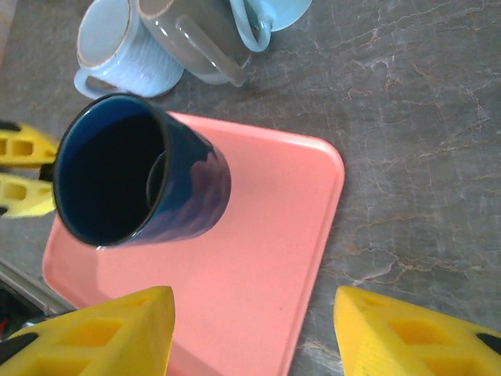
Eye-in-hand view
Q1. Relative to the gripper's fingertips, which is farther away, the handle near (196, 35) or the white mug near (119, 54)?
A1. white mug

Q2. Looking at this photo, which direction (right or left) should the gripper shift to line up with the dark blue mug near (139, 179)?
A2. left

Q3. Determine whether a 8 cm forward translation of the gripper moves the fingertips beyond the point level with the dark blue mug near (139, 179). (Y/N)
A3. N

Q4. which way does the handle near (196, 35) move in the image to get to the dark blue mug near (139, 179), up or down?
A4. down

